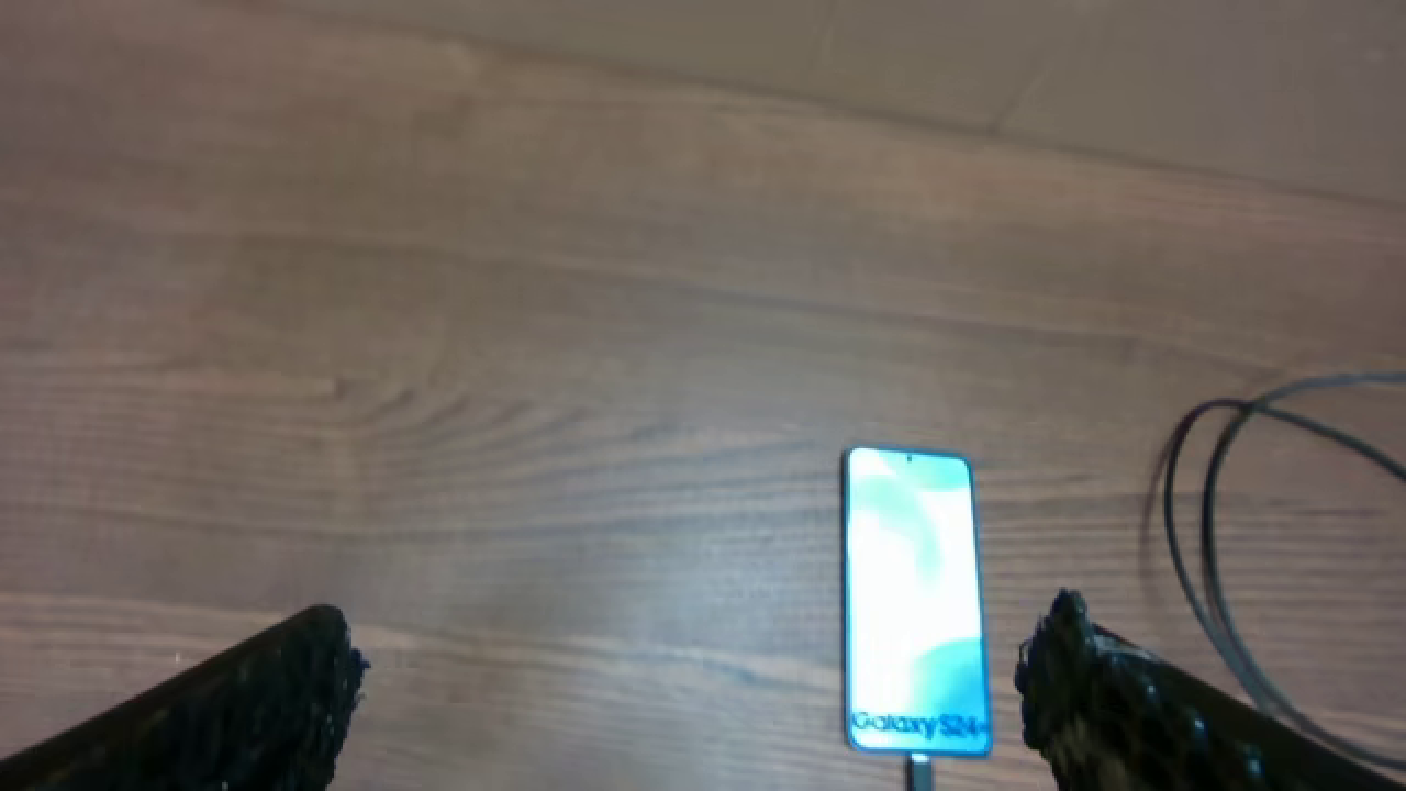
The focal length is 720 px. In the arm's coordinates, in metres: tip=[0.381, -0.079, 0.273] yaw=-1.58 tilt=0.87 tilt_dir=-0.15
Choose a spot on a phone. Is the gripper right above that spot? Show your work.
Phone: pixel (914, 636)
Spot straight below the gripper: (606, 685)
Error right in the picture ≈ 0.158 m
Error up in the picture ≈ 0.024 m
Picture right, in the arm's axes = (cos(yaw), sin(yaw)) = (cos(-1.58), sin(-1.58)) = (-0.009, -1.000)
Picture up, in the arm's axes = (-sin(yaw), cos(yaw)) = (1.000, -0.009)
Move = error right × picture right + error up × picture up = 0.158 × (-0.009, -1.000) + 0.024 × (1.000, -0.009) = (0.023, -0.158) m
New position = tip + move = (0.381, -0.079) + (0.023, -0.158) = (0.404, -0.237) m
Length of the move = √(0.023² + (-0.158)²) = 0.160 m
Lined up (within 0.02 m)? 0.160 ≥ 0.02, so no
